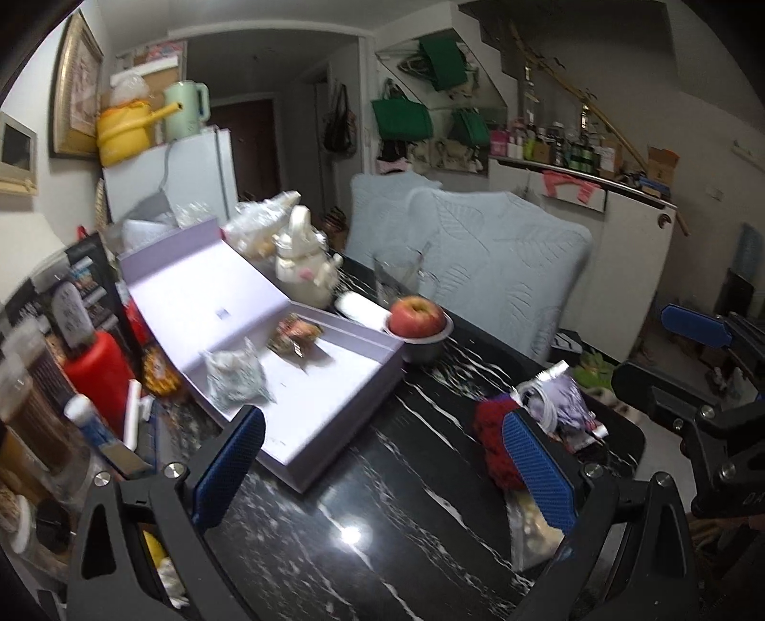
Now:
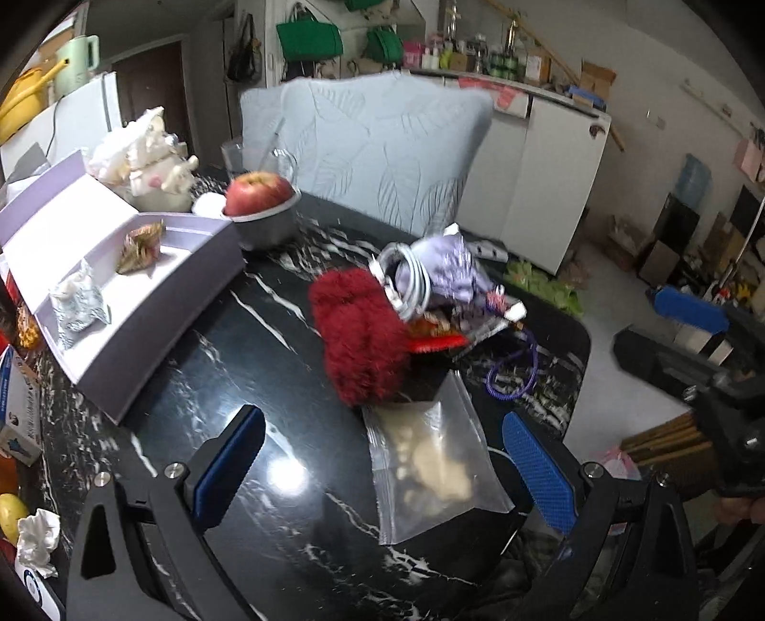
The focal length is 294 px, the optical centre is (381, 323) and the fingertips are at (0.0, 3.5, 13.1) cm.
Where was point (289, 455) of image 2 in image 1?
[458, 519]
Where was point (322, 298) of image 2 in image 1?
[492, 423]
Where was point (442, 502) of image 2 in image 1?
[548, 547]
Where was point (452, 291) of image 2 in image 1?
[568, 420]
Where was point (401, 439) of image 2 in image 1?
[528, 510]
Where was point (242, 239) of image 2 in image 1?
[405, 354]
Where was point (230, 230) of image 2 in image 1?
[401, 349]
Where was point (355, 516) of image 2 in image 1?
[497, 555]
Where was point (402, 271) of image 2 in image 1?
[535, 402]
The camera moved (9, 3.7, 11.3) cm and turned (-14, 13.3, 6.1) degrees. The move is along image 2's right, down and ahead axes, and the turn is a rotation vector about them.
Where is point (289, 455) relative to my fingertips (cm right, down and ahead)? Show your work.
In image 1: (458, 519)
Lens distortion: too large to triangulate
Depth ≈ 16.8 cm
Right of the camera ≈ -5.9 cm
Down from the camera ≈ 8.4 cm
Offset = (right, down, depth) - fingertips = (-5.9, 8.4, 16.8) - (0.0, 3.5, 13.1) = (-5.9, 4.9, 3.7) cm
Is that point where the fingertips would close? no
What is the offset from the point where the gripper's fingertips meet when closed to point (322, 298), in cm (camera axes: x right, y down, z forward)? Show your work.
In image 1: (492, 423)
Lens distortion: too large to triangulate
Depth ≈ 18.8 cm
Right of the camera = (x - centre x) × depth / focal length = (322 - 381) × 18.8 / 294 = -3.8 cm
Down from the camera = (y - centre y) × depth / focal length = (298 - 323) × 18.8 / 294 = -1.6 cm
Offset = (right, down, depth) - fingertips = (-3.8, -1.6, 18.8) - (0.0, 3.5, 13.1) = (-3.8, -5.1, 5.7) cm
Is that point where the fingertips would close? no
